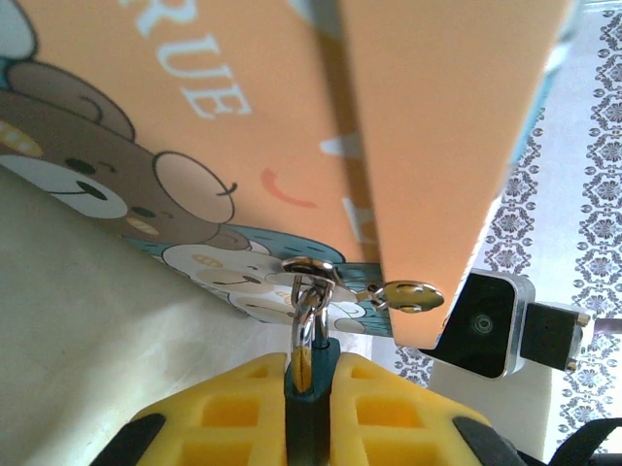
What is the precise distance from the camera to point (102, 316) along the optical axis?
0.292ft

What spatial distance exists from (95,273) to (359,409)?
2.53 inches

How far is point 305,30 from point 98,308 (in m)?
0.078

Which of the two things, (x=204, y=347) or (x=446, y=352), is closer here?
(x=204, y=347)

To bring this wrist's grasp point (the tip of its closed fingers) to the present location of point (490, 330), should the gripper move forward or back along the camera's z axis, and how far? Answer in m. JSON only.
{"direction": "forward", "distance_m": 0.064}

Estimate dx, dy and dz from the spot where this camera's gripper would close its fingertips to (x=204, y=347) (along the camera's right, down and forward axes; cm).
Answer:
(-3.6, 0.5, 4.0)

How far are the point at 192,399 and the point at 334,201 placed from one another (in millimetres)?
44

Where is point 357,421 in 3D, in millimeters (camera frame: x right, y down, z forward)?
(9, 30, 62)

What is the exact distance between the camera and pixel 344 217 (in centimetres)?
7.1

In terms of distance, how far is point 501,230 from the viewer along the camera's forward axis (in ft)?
2.077

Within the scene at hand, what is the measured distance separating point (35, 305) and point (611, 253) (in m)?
0.736

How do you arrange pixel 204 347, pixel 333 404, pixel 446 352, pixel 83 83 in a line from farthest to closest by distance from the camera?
pixel 446 352 → pixel 204 347 → pixel 333 404 → pixel 83 83

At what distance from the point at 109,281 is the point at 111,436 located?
4.0 cm

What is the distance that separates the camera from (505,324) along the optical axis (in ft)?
0.503

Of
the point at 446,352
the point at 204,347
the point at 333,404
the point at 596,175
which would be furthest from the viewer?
the point at 596,175

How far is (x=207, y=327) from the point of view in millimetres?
134

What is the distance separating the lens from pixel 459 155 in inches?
1.92

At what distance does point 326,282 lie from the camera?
0.300 feet

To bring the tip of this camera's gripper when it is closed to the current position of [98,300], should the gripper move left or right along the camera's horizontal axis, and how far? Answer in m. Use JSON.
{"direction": "left", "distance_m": 0.048}

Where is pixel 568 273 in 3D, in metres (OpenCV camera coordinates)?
(0.421, 0.059, 0.604)

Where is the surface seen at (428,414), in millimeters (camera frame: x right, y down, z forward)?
(22, 31, 66)

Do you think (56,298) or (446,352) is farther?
(446,352)

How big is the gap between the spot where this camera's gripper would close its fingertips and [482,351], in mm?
101

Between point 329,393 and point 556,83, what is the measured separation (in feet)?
2.348

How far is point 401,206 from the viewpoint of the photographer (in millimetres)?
61

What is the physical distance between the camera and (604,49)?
0.583 metres

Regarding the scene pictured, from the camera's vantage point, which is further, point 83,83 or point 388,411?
point 388,411
